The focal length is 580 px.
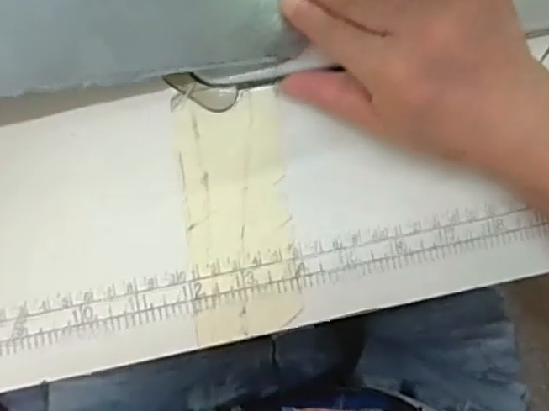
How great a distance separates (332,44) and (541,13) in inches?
4.78

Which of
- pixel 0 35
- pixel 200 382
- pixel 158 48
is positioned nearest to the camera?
pixel 0 35

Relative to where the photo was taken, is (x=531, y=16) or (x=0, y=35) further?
(x=531, y=16)

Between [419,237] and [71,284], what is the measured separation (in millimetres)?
171

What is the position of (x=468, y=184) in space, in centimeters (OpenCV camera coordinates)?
(9.9, -1.1, 29.1)

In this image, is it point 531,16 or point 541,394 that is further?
point 541,394

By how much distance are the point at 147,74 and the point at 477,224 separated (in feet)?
0.59

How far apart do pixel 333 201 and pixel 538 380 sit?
0.91 m

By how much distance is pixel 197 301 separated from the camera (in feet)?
0.98

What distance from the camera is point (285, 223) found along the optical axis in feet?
0.96

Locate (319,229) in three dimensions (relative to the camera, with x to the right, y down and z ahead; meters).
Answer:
(0.023, 0.011, 0.295)

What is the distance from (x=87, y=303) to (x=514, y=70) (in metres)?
0.23

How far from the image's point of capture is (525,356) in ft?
3.35

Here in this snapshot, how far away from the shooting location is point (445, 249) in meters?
0.30

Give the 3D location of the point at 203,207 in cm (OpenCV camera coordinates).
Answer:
(-3.4, -0.1, 29.3)

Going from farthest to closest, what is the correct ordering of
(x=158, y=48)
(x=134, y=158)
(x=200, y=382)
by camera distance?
(x=200, y=382)
(x=134, y=158)
(x=158, y=48)

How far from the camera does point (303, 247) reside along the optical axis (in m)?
0.29

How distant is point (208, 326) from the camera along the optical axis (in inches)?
11.72

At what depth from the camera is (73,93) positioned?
264 millimetres

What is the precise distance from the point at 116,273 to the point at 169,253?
1.05 inches

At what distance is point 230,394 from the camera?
428mm

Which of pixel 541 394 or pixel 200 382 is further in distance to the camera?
pixel 541 394

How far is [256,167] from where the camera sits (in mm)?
292
